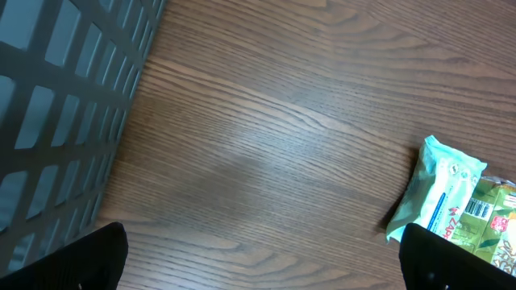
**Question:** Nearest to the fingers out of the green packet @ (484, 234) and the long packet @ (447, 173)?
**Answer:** The long packet

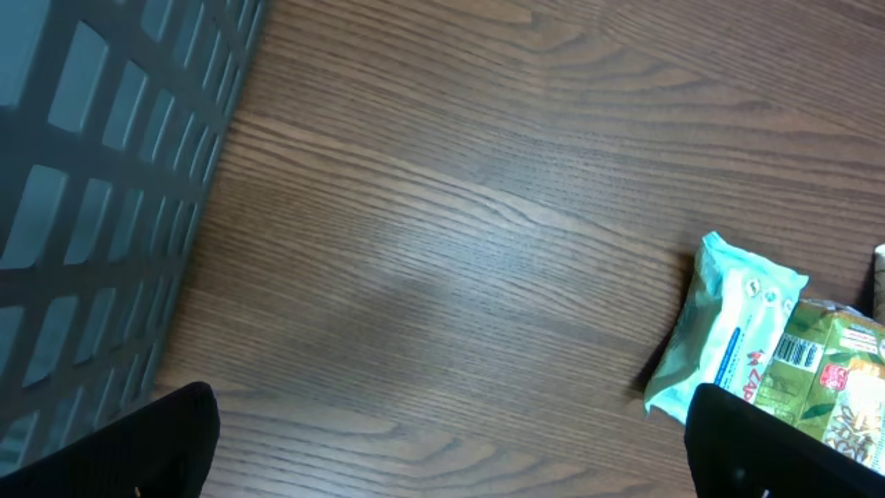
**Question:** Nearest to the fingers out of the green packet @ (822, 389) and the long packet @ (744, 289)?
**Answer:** The long packet

